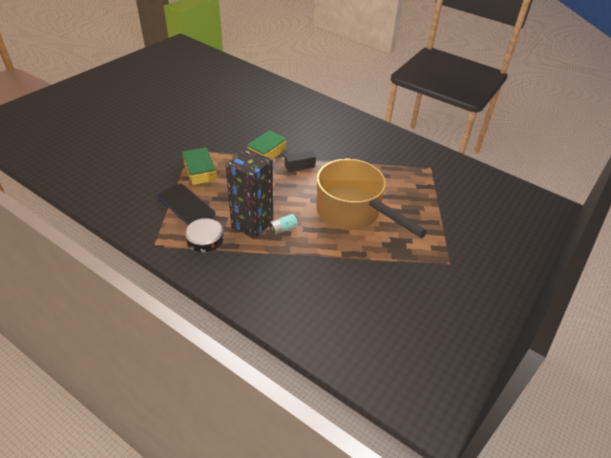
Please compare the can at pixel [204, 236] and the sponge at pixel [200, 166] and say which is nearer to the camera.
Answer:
the can
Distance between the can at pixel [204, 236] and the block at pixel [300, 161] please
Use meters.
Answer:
0.37 m
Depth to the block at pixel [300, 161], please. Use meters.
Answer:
1.40 m
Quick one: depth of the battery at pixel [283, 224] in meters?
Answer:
1.22 m
